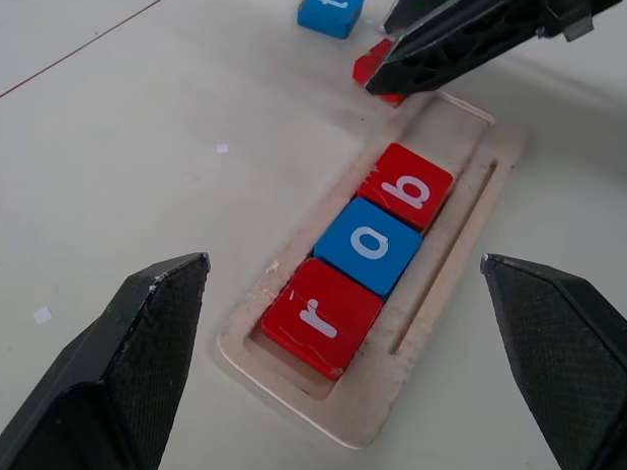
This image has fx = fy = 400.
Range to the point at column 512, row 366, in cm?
About 9.0 centimetres.
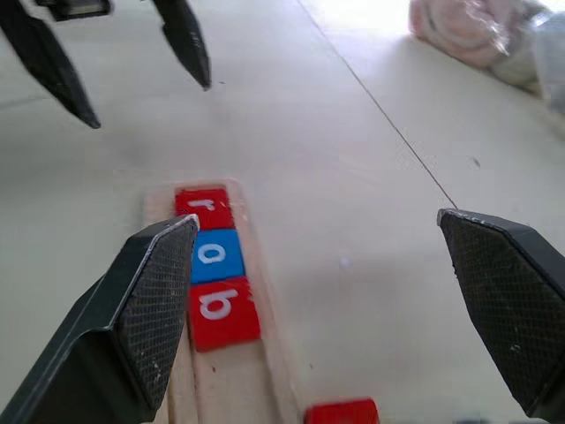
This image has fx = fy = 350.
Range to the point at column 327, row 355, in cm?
About 17.1 centimetres.
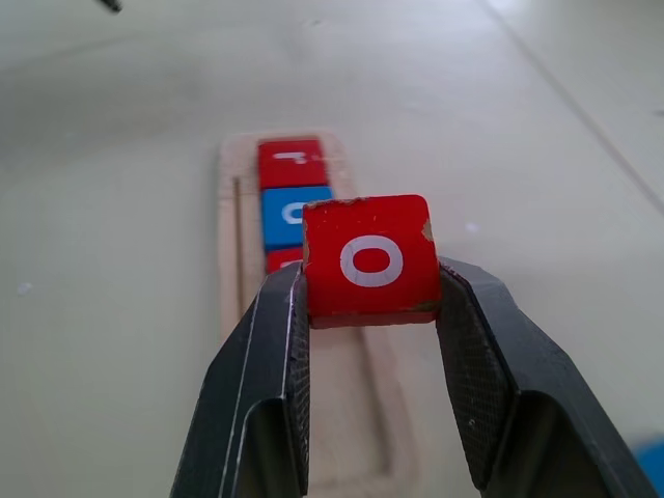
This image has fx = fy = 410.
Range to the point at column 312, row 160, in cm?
About 20.2 centimetres.
